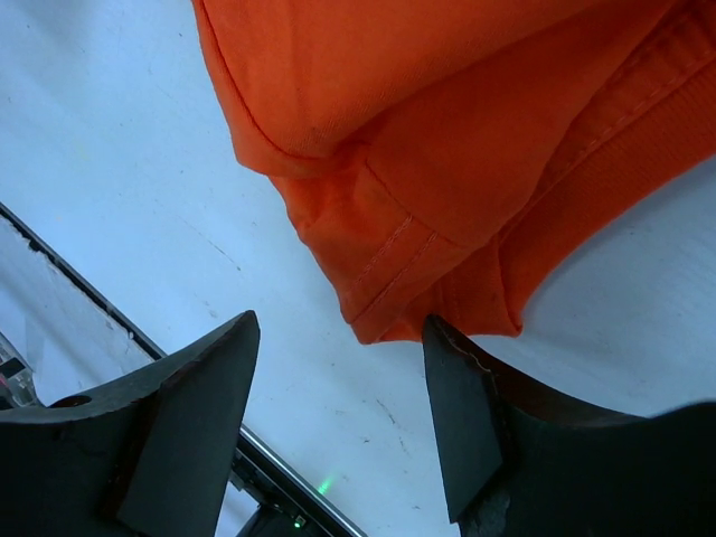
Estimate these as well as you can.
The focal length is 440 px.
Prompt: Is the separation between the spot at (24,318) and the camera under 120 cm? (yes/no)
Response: Yes

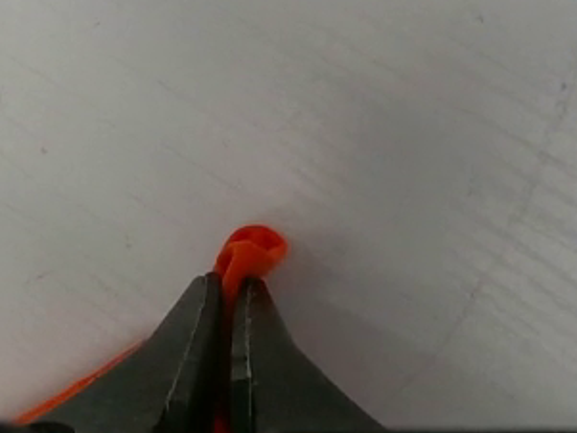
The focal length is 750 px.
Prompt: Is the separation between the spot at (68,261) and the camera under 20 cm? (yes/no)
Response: Yes

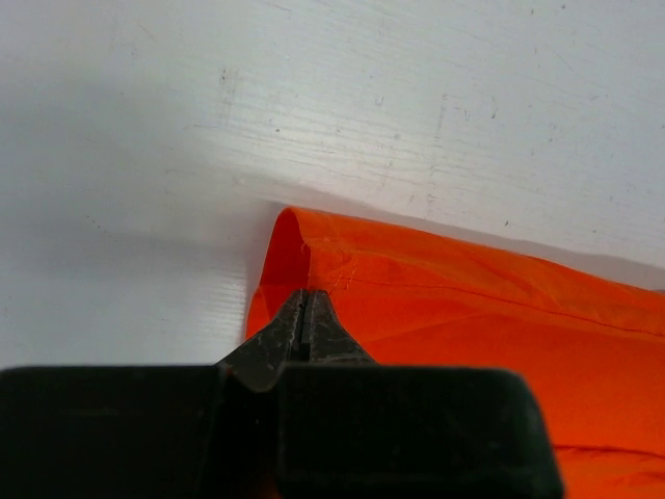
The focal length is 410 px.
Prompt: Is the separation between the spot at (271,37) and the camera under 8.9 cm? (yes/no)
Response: No

